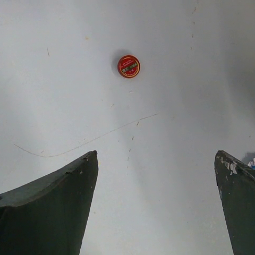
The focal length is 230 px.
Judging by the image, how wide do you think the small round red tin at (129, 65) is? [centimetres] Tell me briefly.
Roughly 2.6 centimetres.

